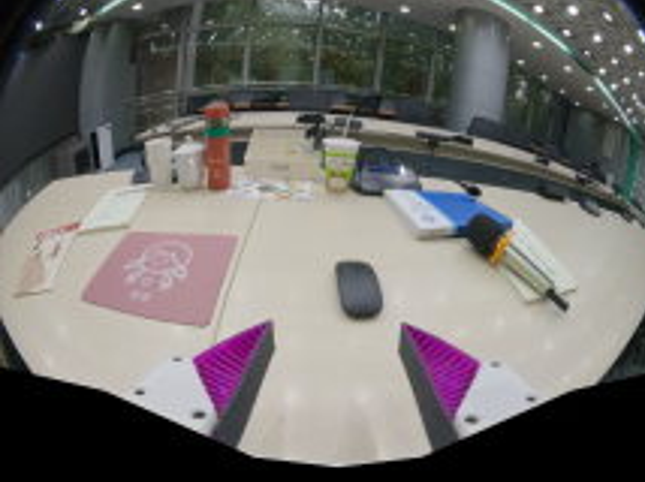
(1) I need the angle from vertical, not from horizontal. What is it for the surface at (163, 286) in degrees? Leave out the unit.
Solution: 90
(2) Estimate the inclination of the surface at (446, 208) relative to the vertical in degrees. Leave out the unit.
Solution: 88
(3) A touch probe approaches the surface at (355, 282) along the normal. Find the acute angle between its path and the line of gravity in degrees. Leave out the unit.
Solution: 2
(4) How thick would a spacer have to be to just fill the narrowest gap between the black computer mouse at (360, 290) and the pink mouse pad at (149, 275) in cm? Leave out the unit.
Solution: 16.6
